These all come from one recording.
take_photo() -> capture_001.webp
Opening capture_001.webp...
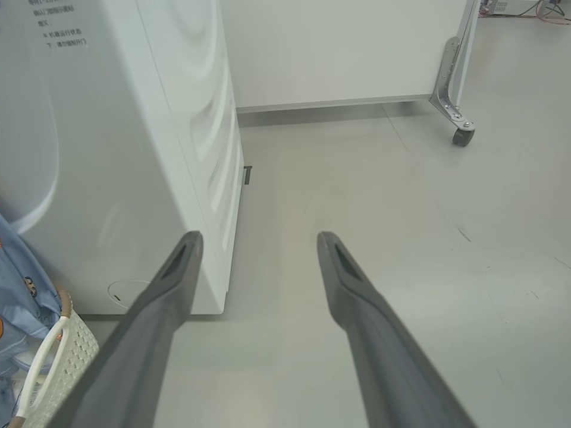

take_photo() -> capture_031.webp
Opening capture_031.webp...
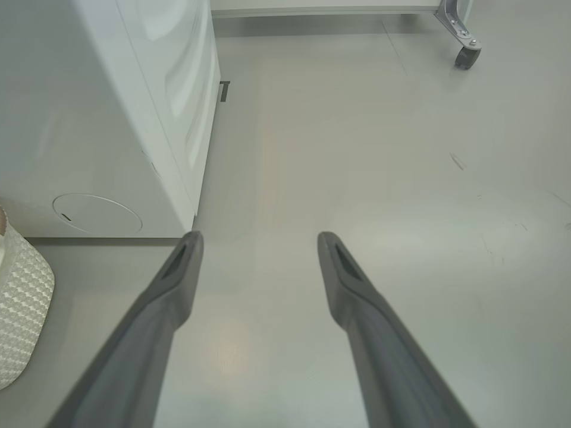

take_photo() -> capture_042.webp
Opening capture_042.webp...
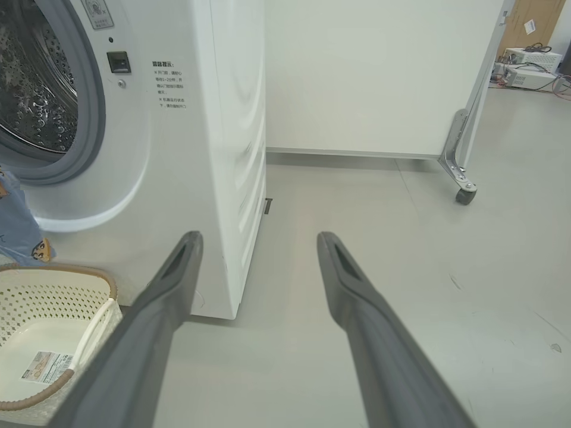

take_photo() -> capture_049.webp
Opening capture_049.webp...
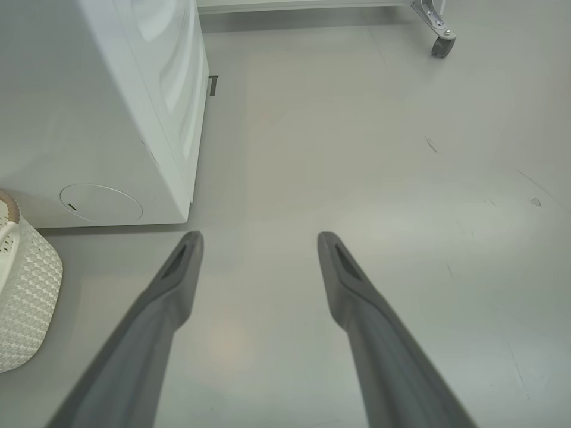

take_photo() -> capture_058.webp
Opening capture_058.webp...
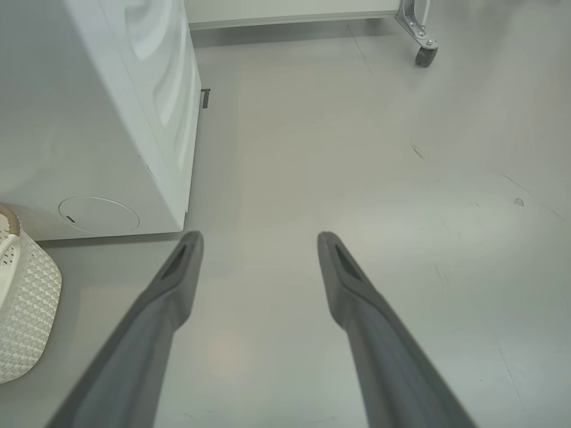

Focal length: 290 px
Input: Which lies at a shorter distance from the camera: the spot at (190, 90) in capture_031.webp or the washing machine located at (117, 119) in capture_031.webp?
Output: The washing machine located at (117, 119) in capture_031.webp is nearer the lens.
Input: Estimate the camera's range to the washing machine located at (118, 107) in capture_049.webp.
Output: 25.6 centimeters.
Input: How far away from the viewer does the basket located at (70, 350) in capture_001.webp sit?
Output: 33.1 centimeters, roughly.
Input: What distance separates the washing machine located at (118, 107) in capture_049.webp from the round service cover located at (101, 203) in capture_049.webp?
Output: About 17.6 centimeters, straight-line.
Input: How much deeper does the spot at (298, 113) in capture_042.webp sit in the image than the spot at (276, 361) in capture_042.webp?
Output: The spot at (298, 113) in capture_042.webp is 44.7 centimeters farther back.
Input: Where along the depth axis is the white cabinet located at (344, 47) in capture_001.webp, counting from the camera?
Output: Roughly 80.5 centimeters from the viewpoint.
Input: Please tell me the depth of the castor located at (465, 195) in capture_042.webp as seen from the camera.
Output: The depth is 93.4 centimeters.
